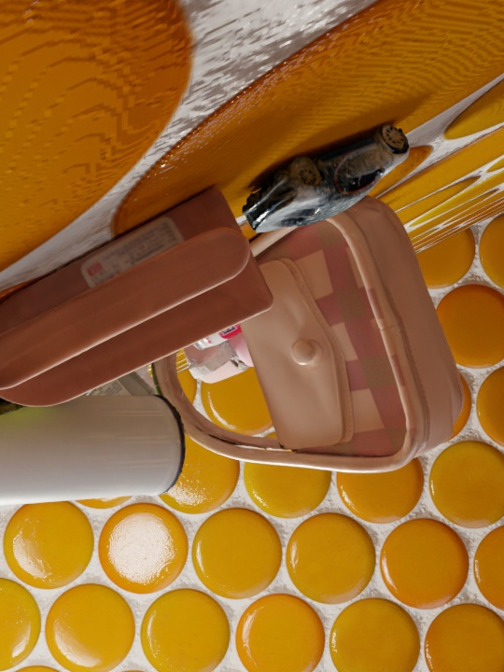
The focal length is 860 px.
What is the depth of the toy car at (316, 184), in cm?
46.1
